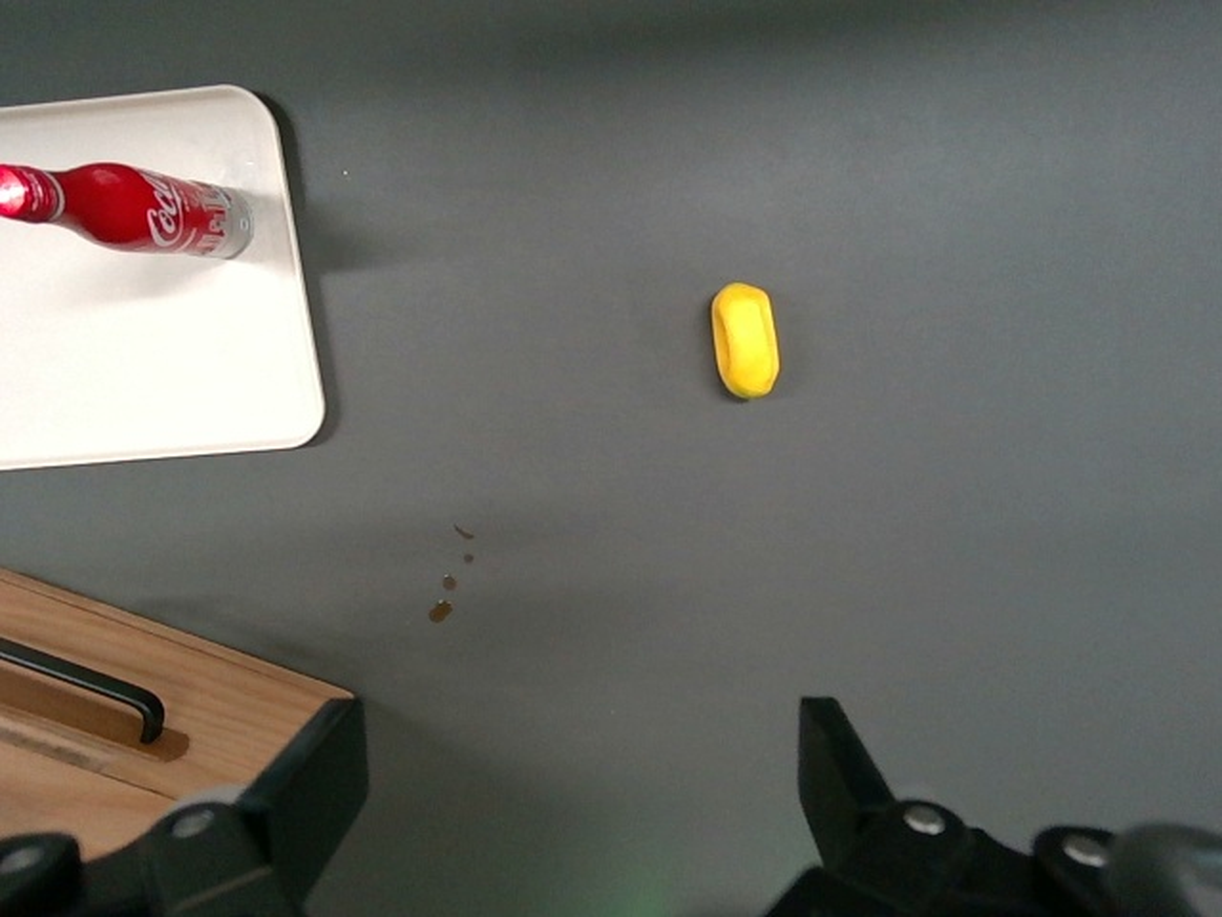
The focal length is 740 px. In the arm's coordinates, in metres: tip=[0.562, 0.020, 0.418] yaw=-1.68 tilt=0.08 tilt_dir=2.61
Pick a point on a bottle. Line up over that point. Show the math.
Bottle: at (125, 209)
Where the gripper would land: (628, 415)
Gap right in the picture ≈ -0.289 m
Gap up in the picture ≈ 0.145 m
Picture right, in the arm's axes = (cos(yaw), sin(yaw)) = (cos(-1.68), sin(-1.68)) = (-0.109, -0.994)
Picture up, in the arm's axes = (-sin(yaw), cos(yaw)) = (0.994, -0.109)
Move = gap right · picture right + gap up · picture up = -0.289 · (-0.109, -0.994) + 0.145 · (0.994, -0.109) = (0.176, 0.271) m
Target = tip + move = (0.562, 0.020) + (0.176, 0.271) = (0.738, 0.291) m
Distance to move = √(0.176² + 0.271²) = 0.323 m
Lined up before moving (within 0.02 m)? 0.323 ≥ 0.02, so no
